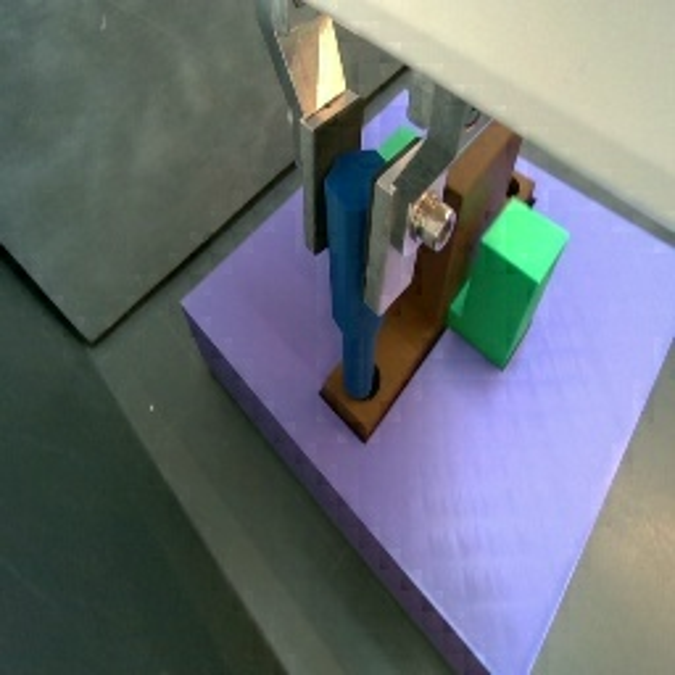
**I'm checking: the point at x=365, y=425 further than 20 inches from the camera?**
no

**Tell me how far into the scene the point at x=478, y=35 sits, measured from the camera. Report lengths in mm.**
65

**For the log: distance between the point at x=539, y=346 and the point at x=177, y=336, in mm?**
246

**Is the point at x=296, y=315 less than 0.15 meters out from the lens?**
no

